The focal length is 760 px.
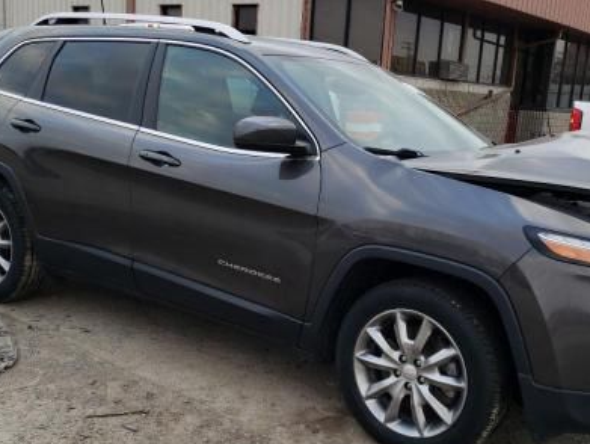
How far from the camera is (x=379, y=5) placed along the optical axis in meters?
16.6

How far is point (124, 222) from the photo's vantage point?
3.99 m

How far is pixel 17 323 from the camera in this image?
4.53 metres

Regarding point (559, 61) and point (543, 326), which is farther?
point (559, 61)

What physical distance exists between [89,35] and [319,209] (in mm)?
1979

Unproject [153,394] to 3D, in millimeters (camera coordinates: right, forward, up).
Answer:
(-686, 3701, -838)

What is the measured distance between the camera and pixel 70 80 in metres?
4.39

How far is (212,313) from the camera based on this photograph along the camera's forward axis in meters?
3.73

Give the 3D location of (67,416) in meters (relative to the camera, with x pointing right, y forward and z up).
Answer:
(-1.02, 3.45, -0.87)

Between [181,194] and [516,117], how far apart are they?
61.4ft

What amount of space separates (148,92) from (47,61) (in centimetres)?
94

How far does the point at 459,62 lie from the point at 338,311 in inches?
685

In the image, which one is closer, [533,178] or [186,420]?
[533,178]

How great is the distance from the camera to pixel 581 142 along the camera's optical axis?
12.6ft

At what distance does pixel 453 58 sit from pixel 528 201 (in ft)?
57.5

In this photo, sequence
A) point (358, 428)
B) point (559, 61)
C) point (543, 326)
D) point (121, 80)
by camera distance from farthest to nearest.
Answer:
1. point (559, 61)
2. point (121, 80)
3. point (358, 428)
4. point (543, 326)

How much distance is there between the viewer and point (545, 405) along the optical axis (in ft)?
9.21

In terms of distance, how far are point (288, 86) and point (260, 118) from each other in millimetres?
334

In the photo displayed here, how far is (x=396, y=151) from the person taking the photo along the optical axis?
11.3 feet

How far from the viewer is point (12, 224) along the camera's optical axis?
455 centimetres

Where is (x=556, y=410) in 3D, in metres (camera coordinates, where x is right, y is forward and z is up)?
(0.98, 2.79, -0.70)

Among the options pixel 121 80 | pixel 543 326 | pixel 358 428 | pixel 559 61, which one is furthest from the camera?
pixel 559 61
